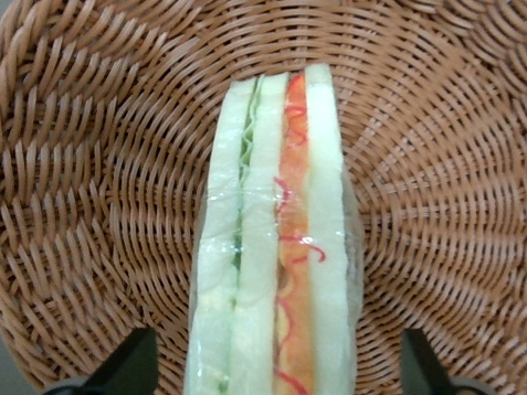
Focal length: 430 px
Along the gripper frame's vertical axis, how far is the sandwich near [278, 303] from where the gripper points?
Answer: Up by 0.026 meters.
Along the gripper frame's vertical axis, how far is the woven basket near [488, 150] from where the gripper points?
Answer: Up by 0.068 meters.
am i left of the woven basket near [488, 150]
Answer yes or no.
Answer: Yes.
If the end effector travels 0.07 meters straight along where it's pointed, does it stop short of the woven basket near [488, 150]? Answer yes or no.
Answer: No.
